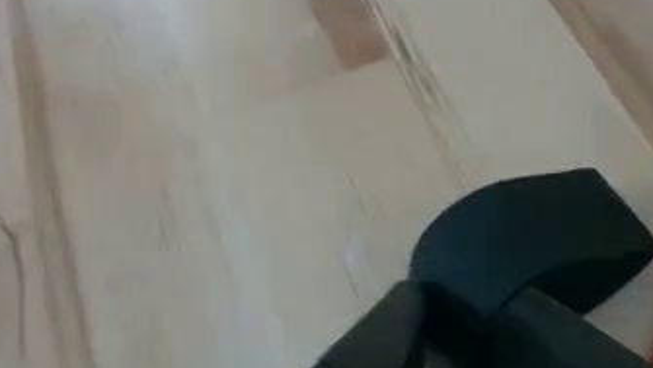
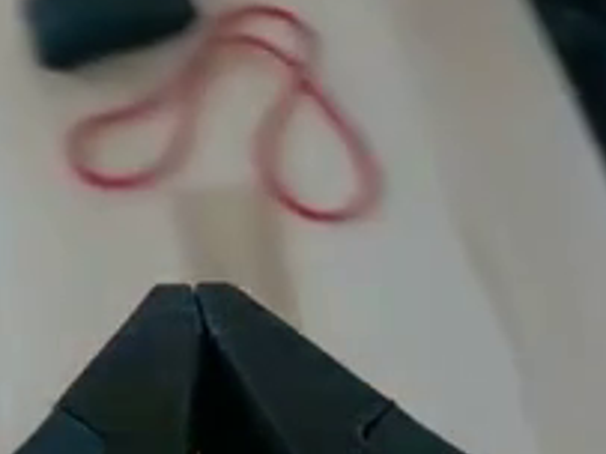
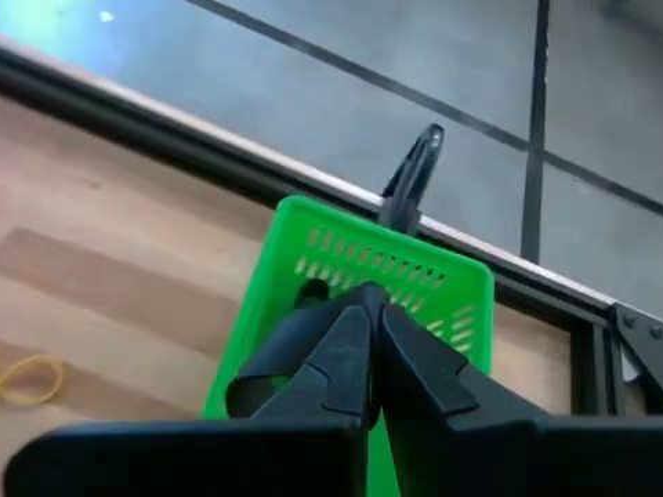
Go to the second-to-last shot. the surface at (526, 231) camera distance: 300 mm
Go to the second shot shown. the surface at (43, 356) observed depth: 252 mm
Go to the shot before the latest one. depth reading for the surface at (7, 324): 254 mm
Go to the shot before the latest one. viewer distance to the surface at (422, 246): 291 mm
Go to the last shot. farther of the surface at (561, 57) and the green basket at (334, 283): the surface at (561, 57)
